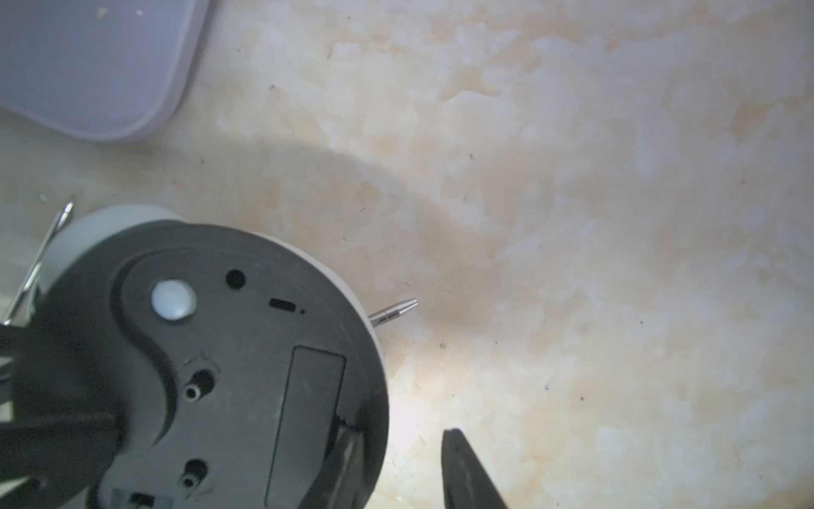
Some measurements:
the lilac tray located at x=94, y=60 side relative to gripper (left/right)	left
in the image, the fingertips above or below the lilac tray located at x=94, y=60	below
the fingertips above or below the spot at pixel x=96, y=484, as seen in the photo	above
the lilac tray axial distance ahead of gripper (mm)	85
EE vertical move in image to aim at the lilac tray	up
